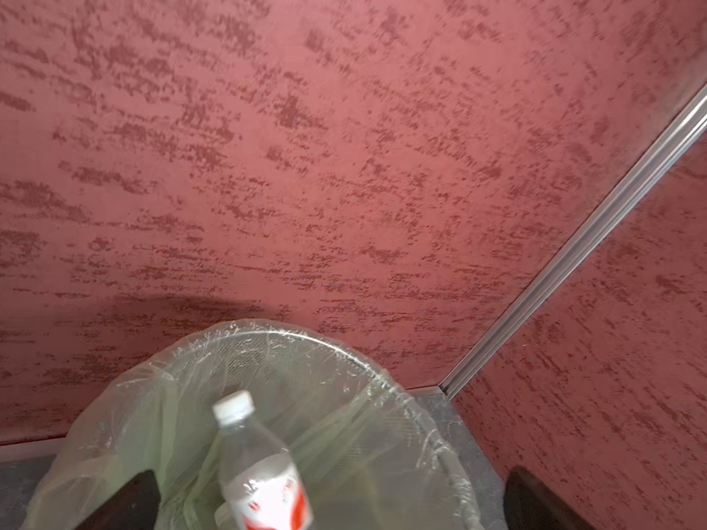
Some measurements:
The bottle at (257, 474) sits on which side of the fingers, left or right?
left

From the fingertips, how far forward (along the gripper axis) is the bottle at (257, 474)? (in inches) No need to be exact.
~5 in

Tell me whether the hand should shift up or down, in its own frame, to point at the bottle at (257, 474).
down

